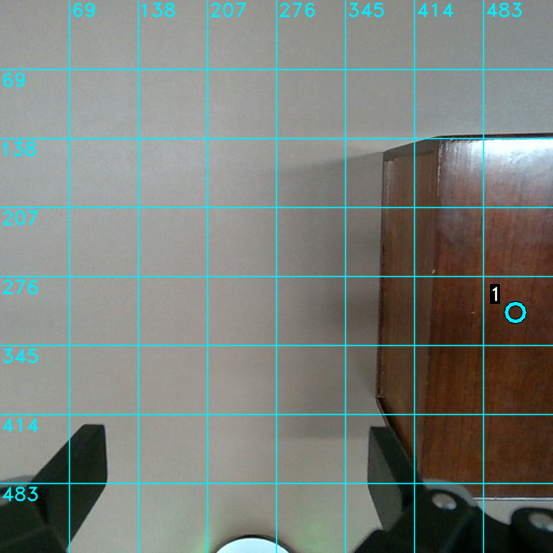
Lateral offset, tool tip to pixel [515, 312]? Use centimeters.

Roughly 23.2 cm right for pixel [515, 312].

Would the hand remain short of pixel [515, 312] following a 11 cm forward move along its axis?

Yes

